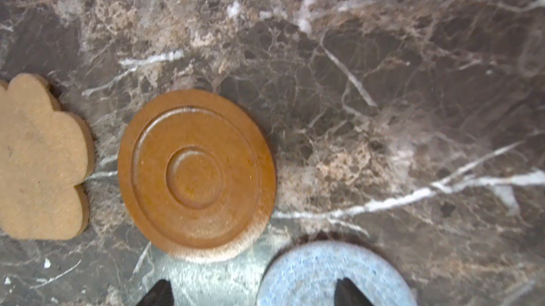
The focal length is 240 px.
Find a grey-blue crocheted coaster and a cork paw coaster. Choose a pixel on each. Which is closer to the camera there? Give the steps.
Grey-blue crocheted coaster: pixel (295, 298), depth ≈ 16.2 cm
Cork paw coaster: pixel (29, 151), depth ≈ 18.2 cm
Depths: 16.2 < 18.2
Closer: grey-blue crocheted coaster
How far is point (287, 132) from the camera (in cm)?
15.1
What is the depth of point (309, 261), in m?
0.155
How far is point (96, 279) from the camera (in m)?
0.198
